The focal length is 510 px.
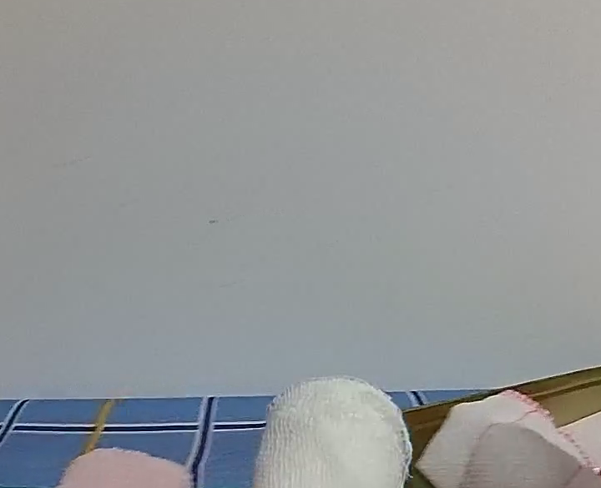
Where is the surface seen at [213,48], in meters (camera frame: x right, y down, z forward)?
(-0.060, -0.143, 0.348)

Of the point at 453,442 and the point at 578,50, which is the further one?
the point at 578,50

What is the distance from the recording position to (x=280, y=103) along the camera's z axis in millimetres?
357

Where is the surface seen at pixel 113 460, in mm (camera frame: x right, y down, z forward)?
(-103, 112, 248)

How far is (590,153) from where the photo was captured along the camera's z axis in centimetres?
36.8

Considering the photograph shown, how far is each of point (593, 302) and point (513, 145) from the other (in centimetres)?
15.2

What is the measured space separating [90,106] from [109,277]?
0.131 meters

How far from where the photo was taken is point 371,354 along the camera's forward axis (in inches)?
15.39

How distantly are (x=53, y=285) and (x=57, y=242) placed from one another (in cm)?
3.5

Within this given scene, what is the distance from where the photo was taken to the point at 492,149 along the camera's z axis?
0.367 metres

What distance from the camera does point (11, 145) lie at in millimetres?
351

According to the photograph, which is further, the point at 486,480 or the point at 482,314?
the point at 482,314

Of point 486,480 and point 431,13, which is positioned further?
point 431,13

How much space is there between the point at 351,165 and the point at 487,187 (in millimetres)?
103

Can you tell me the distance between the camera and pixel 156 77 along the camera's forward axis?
1.148 ft

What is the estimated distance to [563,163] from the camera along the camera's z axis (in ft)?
1.211

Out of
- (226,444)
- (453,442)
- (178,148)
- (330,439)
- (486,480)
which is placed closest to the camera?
(330,439)

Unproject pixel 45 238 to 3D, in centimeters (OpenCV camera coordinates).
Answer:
(-19.4, -1.4, 36.3)

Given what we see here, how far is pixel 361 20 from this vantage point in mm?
348

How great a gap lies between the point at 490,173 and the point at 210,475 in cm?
29.0

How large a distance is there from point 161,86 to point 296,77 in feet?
0.309

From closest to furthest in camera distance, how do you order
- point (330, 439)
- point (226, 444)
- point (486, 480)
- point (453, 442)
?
point (330, 439) → point (486, 480) → point (453, 442) → point (226, 444)

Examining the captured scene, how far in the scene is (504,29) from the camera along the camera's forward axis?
349 mm
